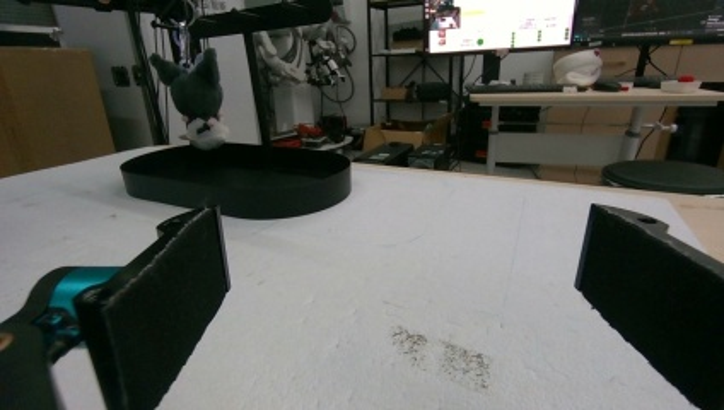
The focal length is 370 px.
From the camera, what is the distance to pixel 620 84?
131.6cm

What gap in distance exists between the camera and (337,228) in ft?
1.057

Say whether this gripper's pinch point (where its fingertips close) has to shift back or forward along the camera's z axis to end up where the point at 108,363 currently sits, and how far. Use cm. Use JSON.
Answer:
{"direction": "back", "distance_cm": 5.8}

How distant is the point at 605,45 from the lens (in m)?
1.496

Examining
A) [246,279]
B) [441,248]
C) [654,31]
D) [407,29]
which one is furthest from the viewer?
[407,29]

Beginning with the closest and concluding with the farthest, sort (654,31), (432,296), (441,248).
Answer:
(432,296), (441,248), (654,31)

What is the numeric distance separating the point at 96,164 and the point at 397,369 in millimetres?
619

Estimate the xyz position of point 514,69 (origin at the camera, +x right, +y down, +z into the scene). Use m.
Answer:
(1.162, -1.030, 2.776)

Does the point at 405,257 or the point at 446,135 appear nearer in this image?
the point at 405,257

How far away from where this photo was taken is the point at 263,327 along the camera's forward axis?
0.203 meters

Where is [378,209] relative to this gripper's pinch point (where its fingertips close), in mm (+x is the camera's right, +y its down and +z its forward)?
(8, -5, 245)

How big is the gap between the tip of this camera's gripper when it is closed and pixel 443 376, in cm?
9.1

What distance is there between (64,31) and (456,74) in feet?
8.594

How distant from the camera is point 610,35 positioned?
4.831 ft

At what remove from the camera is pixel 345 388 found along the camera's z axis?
16.2 cm

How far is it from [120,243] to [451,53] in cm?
164.4

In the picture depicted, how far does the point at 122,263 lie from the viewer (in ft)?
0.908

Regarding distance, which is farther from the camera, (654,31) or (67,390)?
(654,31)

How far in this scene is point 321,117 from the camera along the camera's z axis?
11.802 feet

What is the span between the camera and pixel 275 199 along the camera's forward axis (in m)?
0.339

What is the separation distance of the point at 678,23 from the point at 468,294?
69.64 inches

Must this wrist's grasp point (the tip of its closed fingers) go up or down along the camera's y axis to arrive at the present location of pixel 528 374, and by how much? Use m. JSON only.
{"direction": "down", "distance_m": 0.067}

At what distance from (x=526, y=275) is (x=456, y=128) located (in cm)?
272.5

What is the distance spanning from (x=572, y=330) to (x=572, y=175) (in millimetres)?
2410

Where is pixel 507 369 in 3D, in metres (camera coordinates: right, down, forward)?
(0.067, 0.074, 0.167)

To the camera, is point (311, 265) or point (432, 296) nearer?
point (432, 296)

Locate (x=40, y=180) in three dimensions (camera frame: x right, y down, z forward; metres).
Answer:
(-0.443, -0.036, 0.508)
